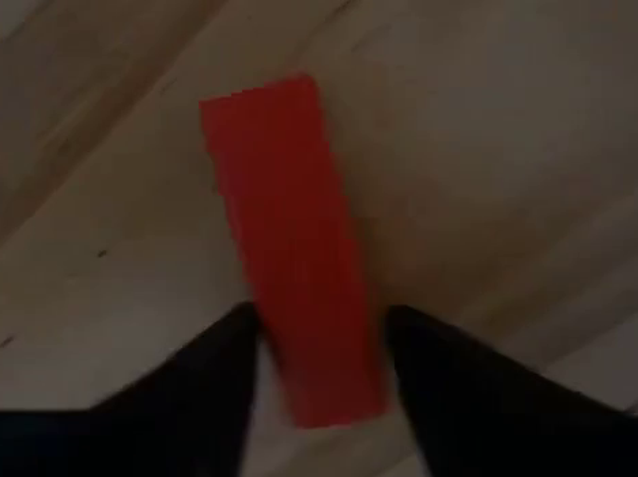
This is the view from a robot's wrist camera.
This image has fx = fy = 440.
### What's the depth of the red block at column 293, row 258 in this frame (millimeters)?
The red block at column 293, row 258 sits about 81 mm away.

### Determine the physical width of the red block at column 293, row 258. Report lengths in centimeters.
I'd put it at 2.2 cm.

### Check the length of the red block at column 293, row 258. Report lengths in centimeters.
around 6.7 cm

